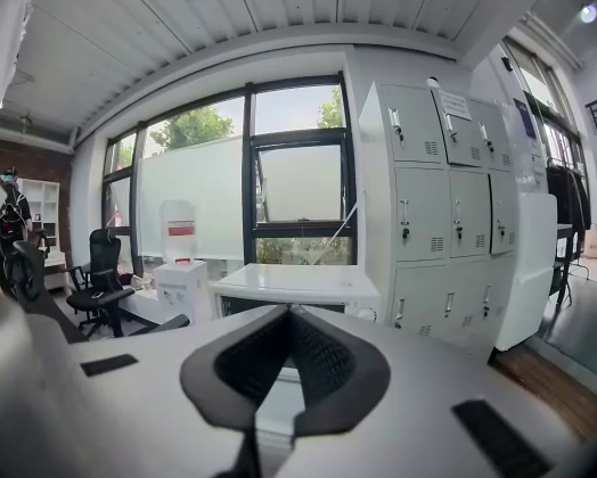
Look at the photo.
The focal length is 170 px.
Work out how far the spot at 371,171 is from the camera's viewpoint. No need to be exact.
0.9 metres.
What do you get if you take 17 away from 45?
28
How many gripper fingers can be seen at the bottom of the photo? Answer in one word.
Two
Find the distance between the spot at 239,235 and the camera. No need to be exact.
1.6 metres.
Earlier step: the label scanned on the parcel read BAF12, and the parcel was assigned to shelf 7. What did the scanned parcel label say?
BAF12
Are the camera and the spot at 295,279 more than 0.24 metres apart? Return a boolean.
True
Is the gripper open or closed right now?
Closed, with its tips together.
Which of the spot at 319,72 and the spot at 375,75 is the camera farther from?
The spot at 319,72.
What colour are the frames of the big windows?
The window frames are black.
